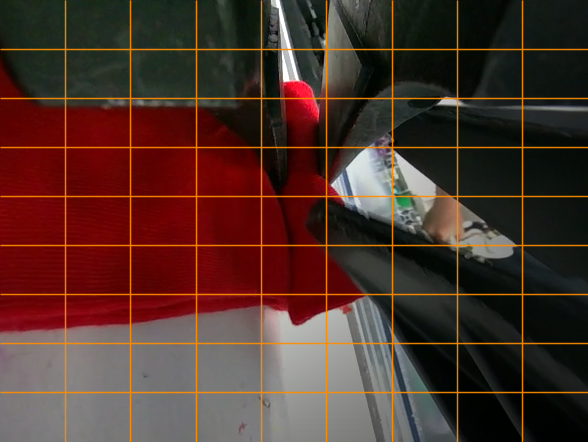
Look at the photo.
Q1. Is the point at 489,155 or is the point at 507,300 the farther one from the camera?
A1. the point at 489,155

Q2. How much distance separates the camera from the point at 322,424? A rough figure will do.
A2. 6in

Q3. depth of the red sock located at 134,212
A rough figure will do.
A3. 3in

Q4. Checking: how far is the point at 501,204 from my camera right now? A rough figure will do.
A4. 4in

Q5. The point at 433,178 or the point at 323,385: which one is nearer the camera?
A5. the point at 433,178

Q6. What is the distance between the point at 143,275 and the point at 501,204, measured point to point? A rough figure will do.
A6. 3in

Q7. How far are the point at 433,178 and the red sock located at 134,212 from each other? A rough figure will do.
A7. 3in

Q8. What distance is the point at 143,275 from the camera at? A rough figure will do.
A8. 3in

